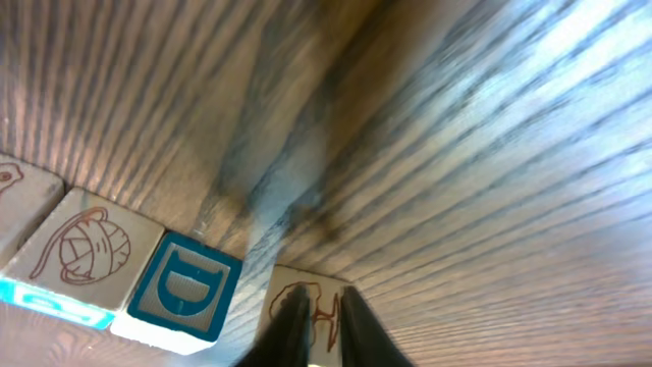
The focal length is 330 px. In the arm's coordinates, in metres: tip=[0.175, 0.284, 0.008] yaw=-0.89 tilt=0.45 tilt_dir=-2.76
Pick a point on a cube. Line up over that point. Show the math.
Cube: pixel (173, 317)
Spot straight below the gripper: (330, 248)
Gap right in the image: about -0.045 m
Gap up in the image: about -0.010 m
Image right, in the arm's axes = (cos(yaw), sin(yaw)) = (cos(-0.89), sin(-0.89)) = (0.629, -0.777)
Image up, in the arm's axes = (-sin(yaw), cos(yaw)) = (0.777, 0.629)
Move = gap right * image right + gap up * image up = -0.045 * (0.629, -0.777) + (-0.010) * (0.777, 0.629) = (-0.036, 0.029) m
Goal = tip + move = (0.175, 0.284) + (-0.036, 0.029) = (0.139, 0.313) m
Length of the move = sqrt((-0.036)^2 + 0.029^2) = 0.046 m
Lined up to begin with (within 0.02 m)? 0.046 >= 0.02, so no
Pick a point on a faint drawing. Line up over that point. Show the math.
Faint drawing: pixel (92, 240)
Spot straight below the gripper: (330, 248)
Gap right in the image: about -0.069 m
Gap up in the image: about 0.010 m
Image right, in the arm's axes = (cos(yaw), sin(yaw)) = (cos(-0.89), sin(-0.89)) = (0.629, -0.777)
Image up, in the arm's axes = (-sin(yaw), cos(yaw)) = (0.777, 0.629)
Move = gap right * image right + gap up * image up = -0.069 * (0.629, -0.777) + 0.010 * (0.777, 0.629) = (-0.036, 0.060) m
Goal = tip + move = (0.175, 0.284) + (-0.036, 0.060) = (0.139, 0.344) m
Length of the move = sqrt((-0.036)^2 + 0.060^2) = 0.070 m
Lined up to begin with (within 0.02 m)? 0.070 >= 0.02, so no
